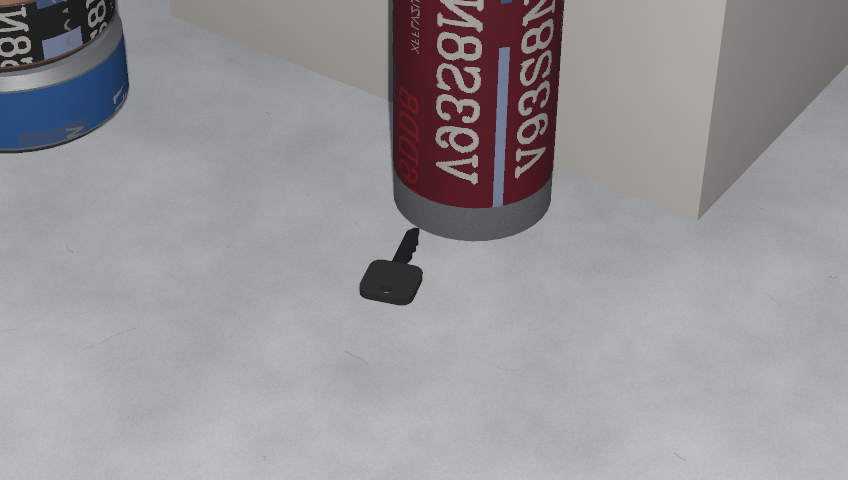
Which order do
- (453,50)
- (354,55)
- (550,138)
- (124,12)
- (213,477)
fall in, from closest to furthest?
1. (213,477)
2. (453,50)
3. (550,138)
4. (354,55)
5. (124,12)

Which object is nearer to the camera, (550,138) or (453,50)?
(453,50)

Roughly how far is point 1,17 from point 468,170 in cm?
18.2

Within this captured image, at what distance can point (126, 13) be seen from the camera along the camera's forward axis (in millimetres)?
756

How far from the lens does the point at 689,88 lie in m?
0.609

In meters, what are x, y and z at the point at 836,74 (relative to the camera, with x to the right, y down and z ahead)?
(0.173, -0.069, 0.719)

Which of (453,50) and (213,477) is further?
(453,50)

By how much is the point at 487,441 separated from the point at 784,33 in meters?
0.208

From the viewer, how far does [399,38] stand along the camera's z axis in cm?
59.5

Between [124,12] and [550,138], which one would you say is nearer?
[550,138]

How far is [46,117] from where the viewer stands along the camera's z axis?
0.658m

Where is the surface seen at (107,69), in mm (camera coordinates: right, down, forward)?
(-124, -67, 670)

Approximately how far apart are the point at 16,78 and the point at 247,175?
0.094m

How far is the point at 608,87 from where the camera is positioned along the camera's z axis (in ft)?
2.067

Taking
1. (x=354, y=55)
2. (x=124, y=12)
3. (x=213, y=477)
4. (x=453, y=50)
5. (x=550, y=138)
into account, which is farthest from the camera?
(x=124, y=12)

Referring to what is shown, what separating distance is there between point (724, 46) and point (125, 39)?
274mm

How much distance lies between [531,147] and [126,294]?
152mm

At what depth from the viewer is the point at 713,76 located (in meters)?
0.600

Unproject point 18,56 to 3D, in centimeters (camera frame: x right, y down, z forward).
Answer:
(-15.2, -6.9, 64.2)

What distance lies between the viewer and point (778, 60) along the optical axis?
0.649m

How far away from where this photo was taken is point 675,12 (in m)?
0.596

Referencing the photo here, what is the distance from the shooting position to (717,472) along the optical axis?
53.3cm

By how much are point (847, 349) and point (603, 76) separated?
133 millimetres
